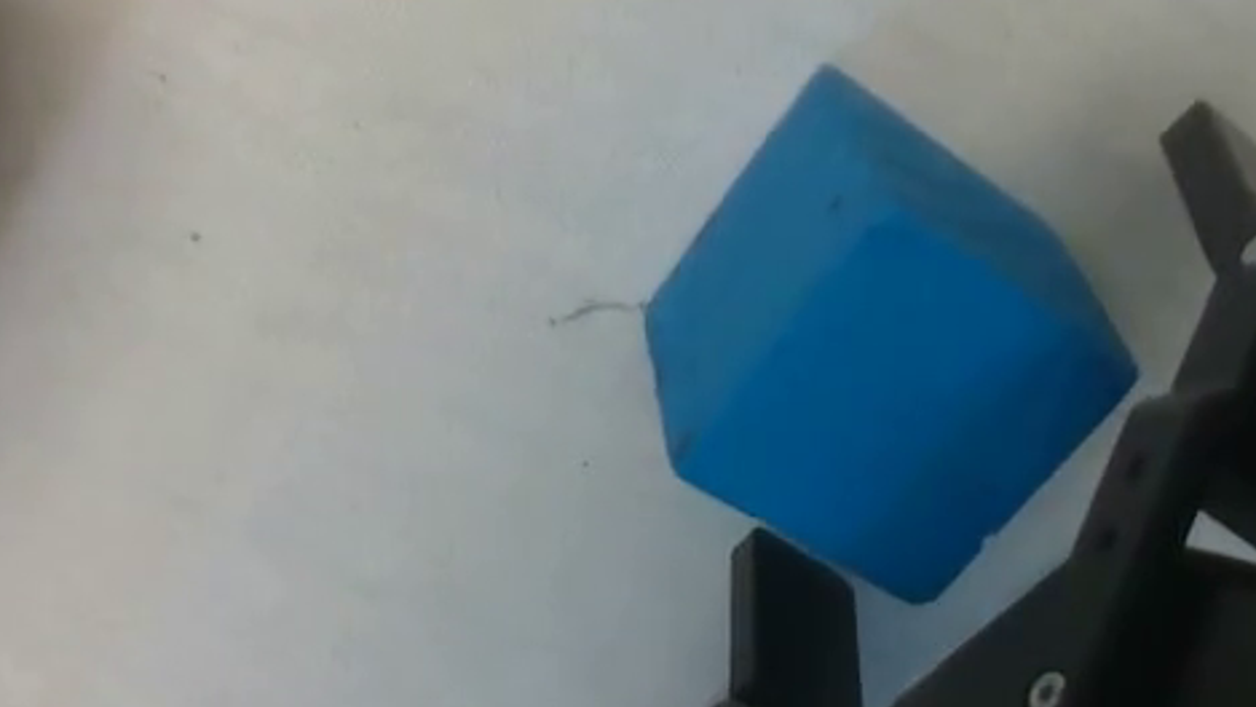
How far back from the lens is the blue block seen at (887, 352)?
22.0 cm
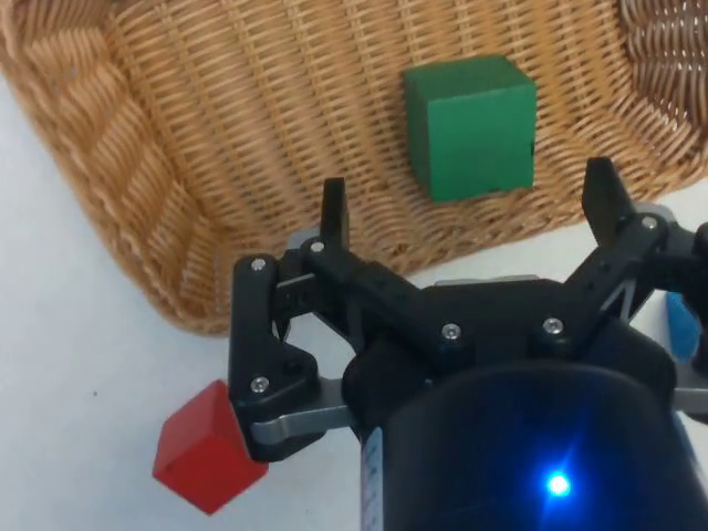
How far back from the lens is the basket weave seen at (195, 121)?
33.7 cm
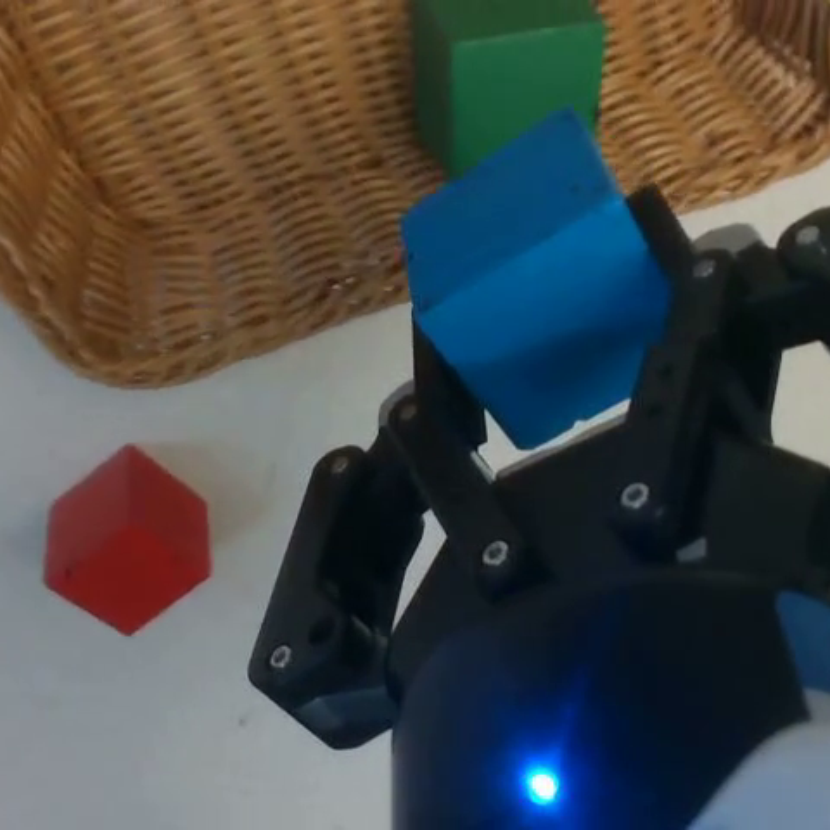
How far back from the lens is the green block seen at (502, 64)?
31.9 cm
